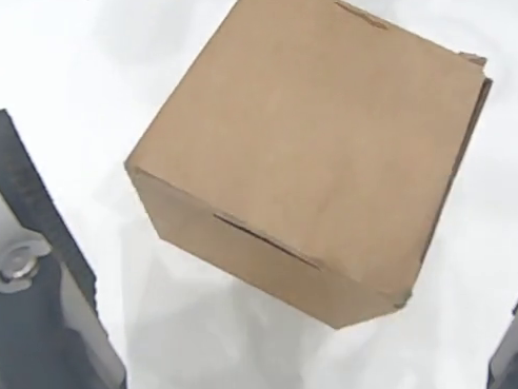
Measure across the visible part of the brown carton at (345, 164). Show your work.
Actual size ≈ 7.9 cm
Edge pixels: (176, 89), (441, 208)
Apparent size = √((441 - 176)² + (208 - 89)²) = 290 px
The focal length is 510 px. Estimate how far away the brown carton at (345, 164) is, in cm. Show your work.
Distance from the camera = focal length · actual size / apparent size = 510 · 7.9 / 290 = 13.9 cm
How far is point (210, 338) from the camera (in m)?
0.188
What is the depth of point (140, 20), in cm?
24.2
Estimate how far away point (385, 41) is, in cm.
15.3
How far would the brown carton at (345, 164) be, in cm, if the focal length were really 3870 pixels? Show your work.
Distance from the camera = focal length · actual size / apparent size = 3870 · 7.9 / 290 = 105.4 cm
